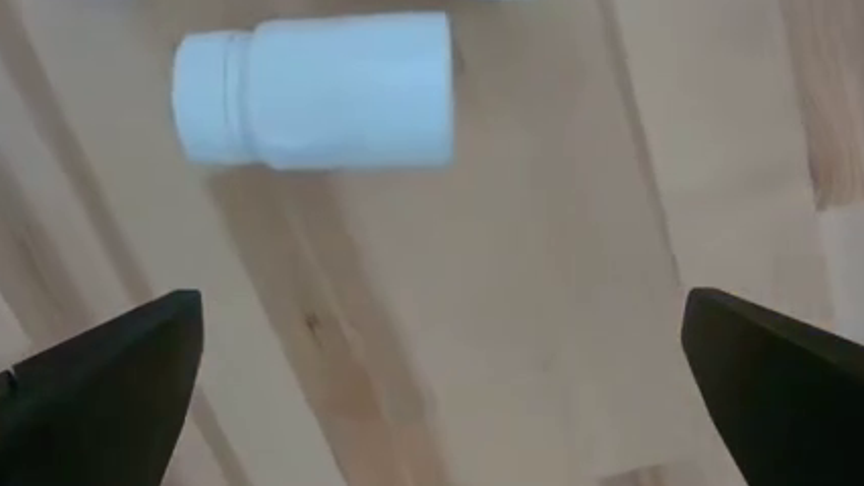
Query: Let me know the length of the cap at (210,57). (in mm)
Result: approx. 34 millimetres
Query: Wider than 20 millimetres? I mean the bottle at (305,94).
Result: yes
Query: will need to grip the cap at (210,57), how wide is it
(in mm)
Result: approx. 18 millimetres
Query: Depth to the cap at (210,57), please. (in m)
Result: approx. 0.166 metres
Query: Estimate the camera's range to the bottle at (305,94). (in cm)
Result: approx. 16.2 centimetres
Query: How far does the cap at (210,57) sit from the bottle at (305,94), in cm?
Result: approx. 2.7 centimetres
